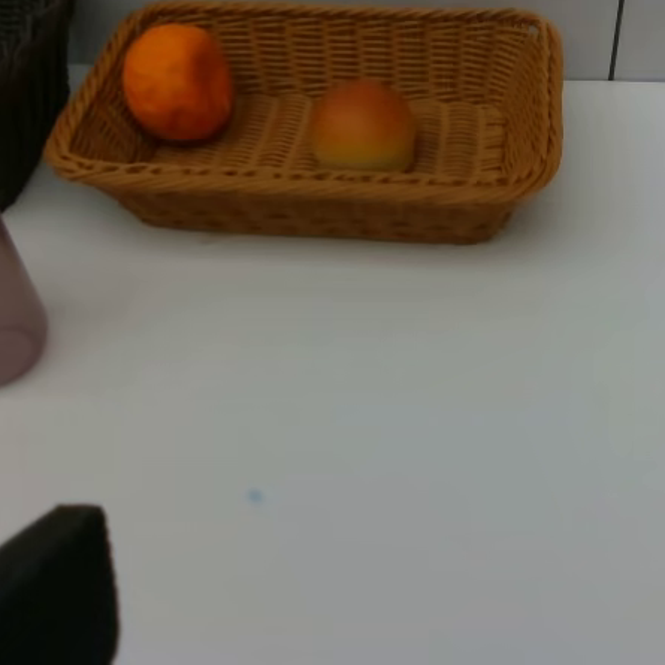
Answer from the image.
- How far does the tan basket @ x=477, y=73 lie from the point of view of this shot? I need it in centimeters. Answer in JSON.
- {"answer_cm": 61.8}
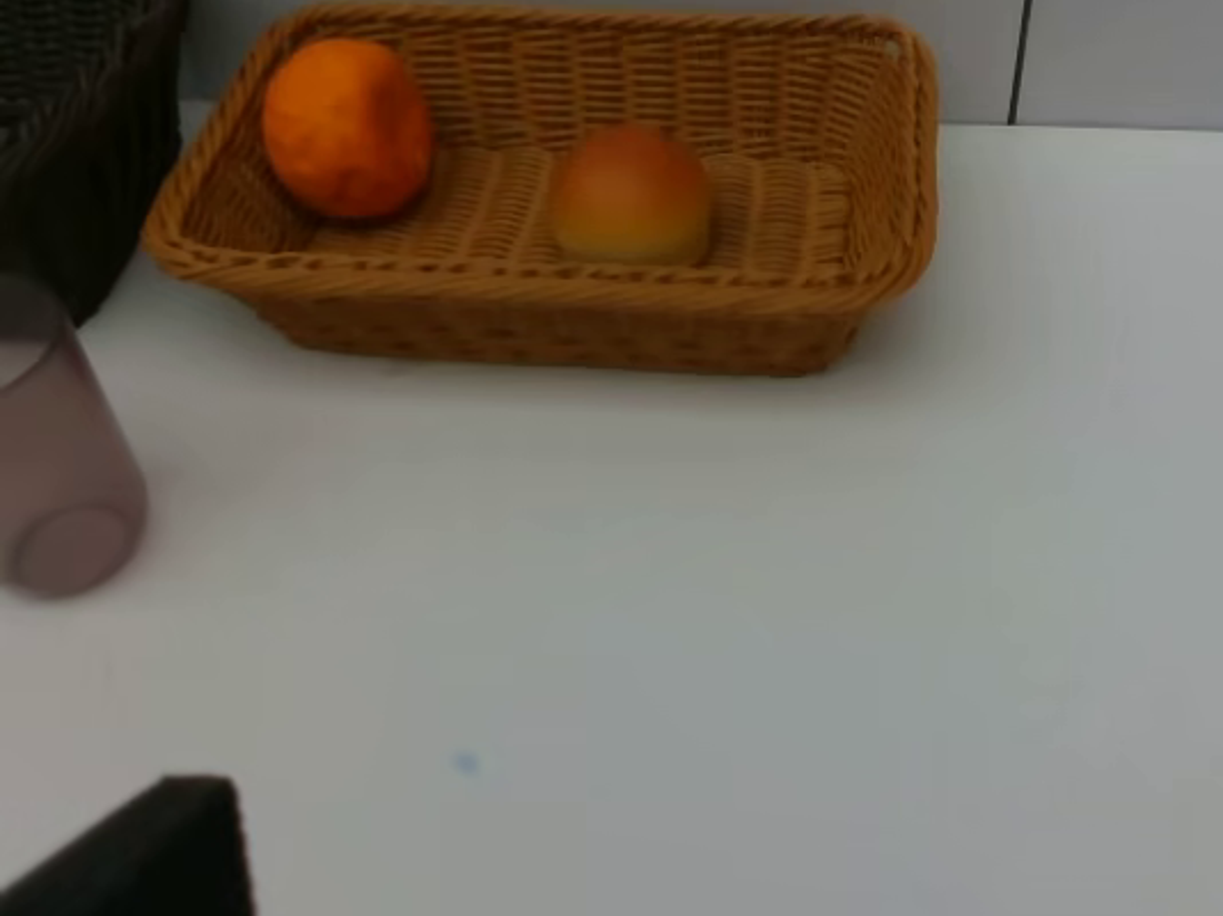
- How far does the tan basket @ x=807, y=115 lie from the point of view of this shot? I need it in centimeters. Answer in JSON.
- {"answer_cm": 61.8}
